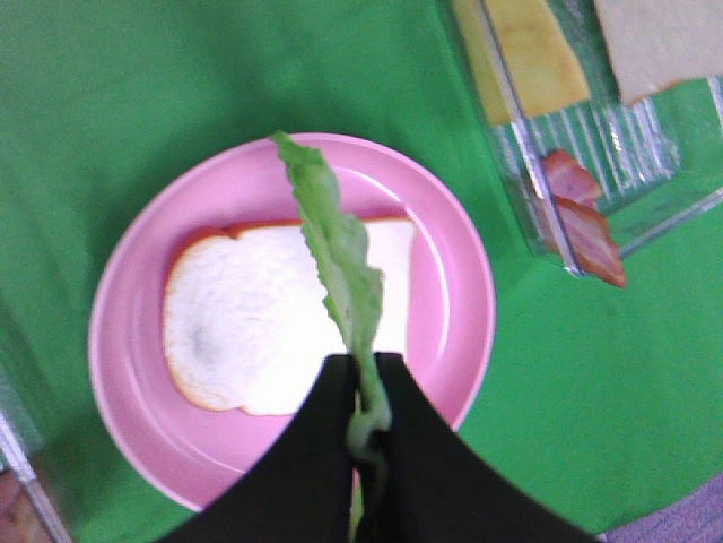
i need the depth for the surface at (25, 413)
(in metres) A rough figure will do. It's 0.28 m away.
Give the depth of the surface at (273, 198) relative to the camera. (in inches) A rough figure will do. It's roughly 12 in from the lens.
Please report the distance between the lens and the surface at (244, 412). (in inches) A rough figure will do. 11 in, roughly.
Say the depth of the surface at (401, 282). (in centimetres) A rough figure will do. Estimated at 31 cm.
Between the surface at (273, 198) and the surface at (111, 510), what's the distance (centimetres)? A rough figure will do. They're about 19 cm apart.
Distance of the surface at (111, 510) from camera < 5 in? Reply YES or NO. NO
